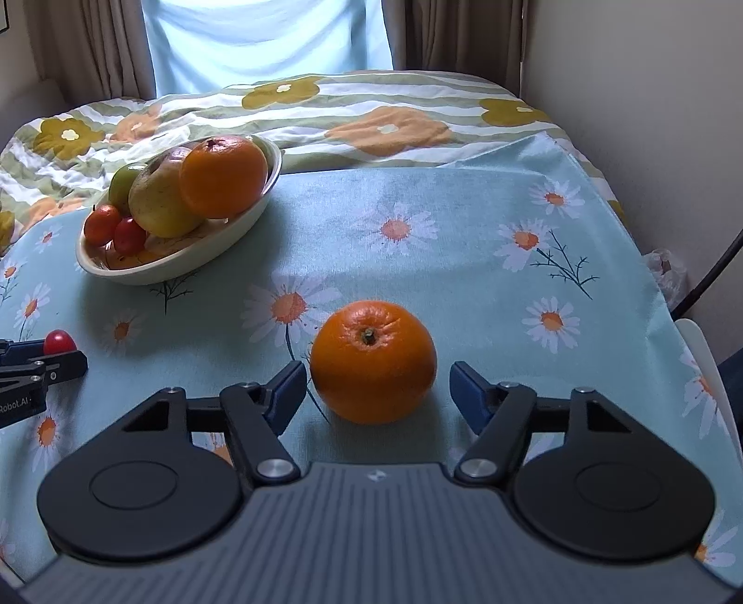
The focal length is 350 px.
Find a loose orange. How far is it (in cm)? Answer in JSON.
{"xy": [373, 361], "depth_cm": 12.0}
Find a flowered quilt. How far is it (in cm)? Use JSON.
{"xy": [325, 107], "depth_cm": 85.9}
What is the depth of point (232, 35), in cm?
113.6
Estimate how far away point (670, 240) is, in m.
0.555
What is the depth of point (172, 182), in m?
0.204
